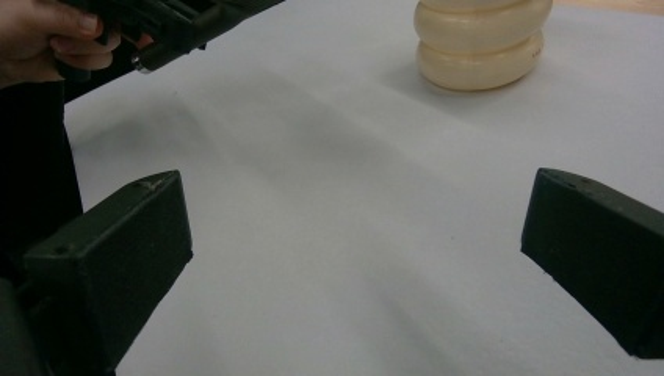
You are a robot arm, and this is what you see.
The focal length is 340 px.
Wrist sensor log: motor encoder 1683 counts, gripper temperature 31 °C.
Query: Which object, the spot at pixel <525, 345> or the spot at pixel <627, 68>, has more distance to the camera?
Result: spot at pixel <627, 68>
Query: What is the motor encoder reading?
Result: The motor encoder reads 1683 counts.
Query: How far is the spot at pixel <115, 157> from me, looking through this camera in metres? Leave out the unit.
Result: 0.347
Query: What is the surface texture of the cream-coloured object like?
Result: It is smooth and shiny, with rounded ridges stacked one above another.
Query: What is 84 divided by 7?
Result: It is 12.
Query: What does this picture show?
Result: It shows a pale tabletop seen between two dark gripper fingers, with a cream-coloured ringed object and a hand holding a black device near the top.
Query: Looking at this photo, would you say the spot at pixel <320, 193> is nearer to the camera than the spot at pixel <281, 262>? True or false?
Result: false
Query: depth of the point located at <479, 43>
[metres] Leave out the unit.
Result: 0.251
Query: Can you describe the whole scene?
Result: Two dark gripper fingers reach in from the left and right over a light grey or white surface with soft shadows. A cream-coloured object made of rounded rings stands at the top right, partly cut off by the frame. At the top left, a person's hand is gripping a black device.
